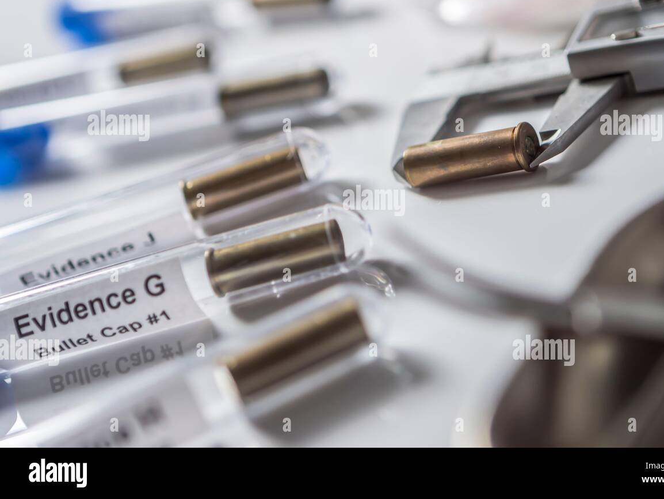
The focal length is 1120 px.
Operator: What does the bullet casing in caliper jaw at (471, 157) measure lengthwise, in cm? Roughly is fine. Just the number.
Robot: 3
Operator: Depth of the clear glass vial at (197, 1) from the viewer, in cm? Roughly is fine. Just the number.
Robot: 33
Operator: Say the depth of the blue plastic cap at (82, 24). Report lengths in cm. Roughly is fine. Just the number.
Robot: 34
